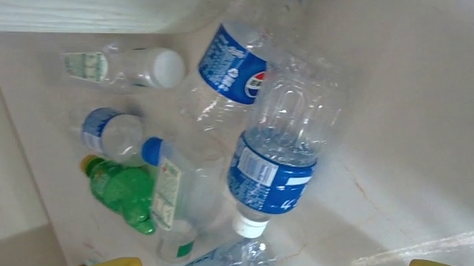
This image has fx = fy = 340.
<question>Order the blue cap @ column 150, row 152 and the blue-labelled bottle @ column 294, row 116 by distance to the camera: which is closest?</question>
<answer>blue-labelled bottle</answer>
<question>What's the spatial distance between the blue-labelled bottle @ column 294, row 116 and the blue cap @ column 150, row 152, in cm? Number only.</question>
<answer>19.2</answer>
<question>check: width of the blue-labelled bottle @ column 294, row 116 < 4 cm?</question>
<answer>No</answer>
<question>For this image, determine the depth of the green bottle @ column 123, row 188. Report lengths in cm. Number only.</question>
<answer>38.3</answer>
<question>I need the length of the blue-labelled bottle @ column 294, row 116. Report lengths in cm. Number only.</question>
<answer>15.8</answer>
